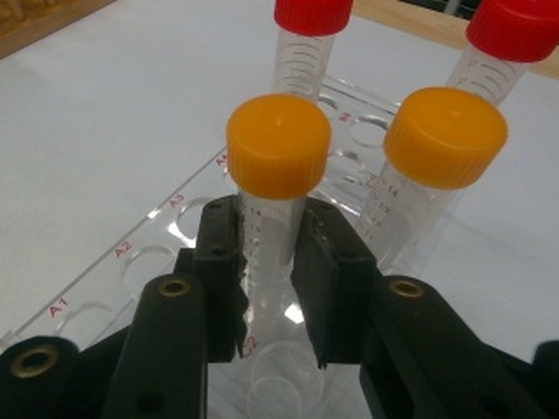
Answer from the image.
What gripper opening do I need for the orange cap at x=278, y=133? -> ~1.6 centimetres.
